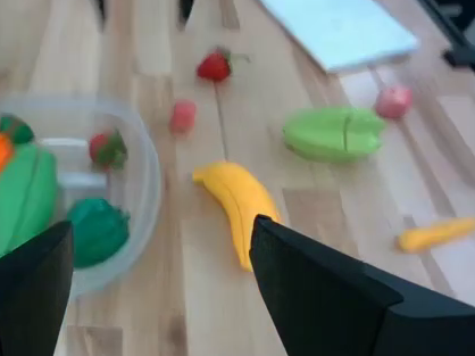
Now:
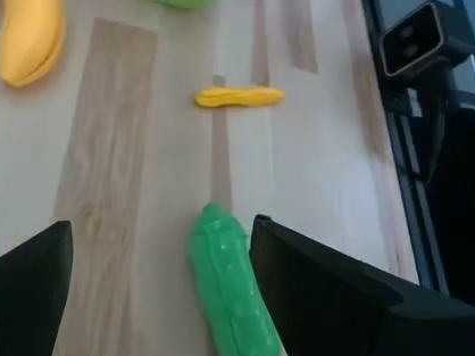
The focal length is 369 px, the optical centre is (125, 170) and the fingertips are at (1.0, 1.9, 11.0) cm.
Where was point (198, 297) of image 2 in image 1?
out of view
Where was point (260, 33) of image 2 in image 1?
[422, 162]
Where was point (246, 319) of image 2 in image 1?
out of view
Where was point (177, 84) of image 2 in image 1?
[374, 233]
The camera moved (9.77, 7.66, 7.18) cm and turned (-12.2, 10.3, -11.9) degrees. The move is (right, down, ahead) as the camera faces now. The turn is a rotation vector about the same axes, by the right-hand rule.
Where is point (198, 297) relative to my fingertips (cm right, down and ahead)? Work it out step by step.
Same point in image 1: out of view, so can't triangulate
Depth by eye: about 19.9 cm
Right of the camera = (x - centre x) * depth / focal length = (198 - 125) * 19.9 / 369 = 3.9 cm
Down from the camera = (y - centre y) * depth / focal length = (297 - 170) * 19.9 / 369 = 6.8 cm
Offset = (right, down, depth) - fingertips = (3.9, 6.8, 19.9) - (1.0, 1.9, 11.0) = (2.9, 4.9, 8.9) cm
Would the fingertips close on that exact spot? no
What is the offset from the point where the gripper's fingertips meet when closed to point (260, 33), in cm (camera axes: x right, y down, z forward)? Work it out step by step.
Same point in image 1: (422, 162)
Lens distortion: small
With the camera's turn undone = (422, 162) rotated by (12.2, -10.3, 11.9) degrees = (332, 137)
Disparity in y = 137 - 33 = 104 px
Pixels from centre = 137 - 170 = -33 px
Depth = (focal length * move down - pixels from centre * move ahead) / disparity = (369 * 7.66 - (-33) * 7.18) / 104 = (2826.54 - (-236.94)) / 104 = 3063.48 / 104 = 29.5 cm
Right of the camera: about 10.9 cm
Down from the camera: about -11.1 cm
Offset = (right, down, depth) - fingertips = (10.9, -11.1, 29.5) - (1.0, 1.9, 11.0) = (9.9, -13.0, 18.5) cm
Would the fingertips close on that exact spot? no
